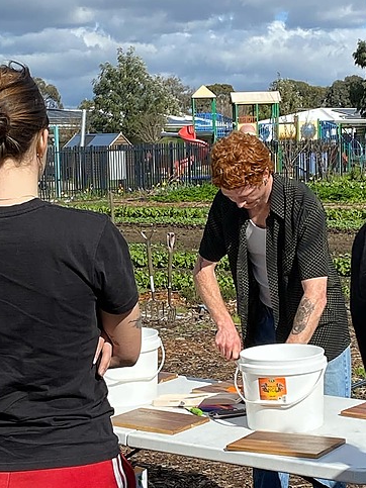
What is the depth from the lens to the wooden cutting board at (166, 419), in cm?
389.8
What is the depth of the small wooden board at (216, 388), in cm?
447.3
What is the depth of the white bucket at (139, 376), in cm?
412.9
